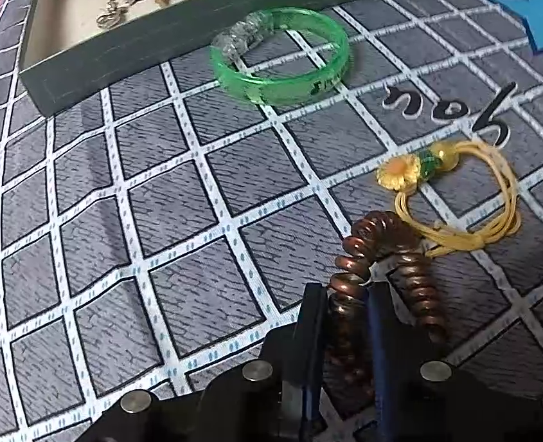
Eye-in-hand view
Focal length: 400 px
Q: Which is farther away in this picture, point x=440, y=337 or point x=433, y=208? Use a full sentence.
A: From the camera's viewpoint, the farther of point x=440, y=337 and point x=433, y=208 is point x=433, y=208.
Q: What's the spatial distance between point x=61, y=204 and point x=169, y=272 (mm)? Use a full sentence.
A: As the crow flies, point x=61, y=204 to point x=169, y=272 is 73 millimeters.
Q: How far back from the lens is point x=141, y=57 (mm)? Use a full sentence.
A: In camera coordinates, point x=141, y=57 has a depth of 209 millimeters.
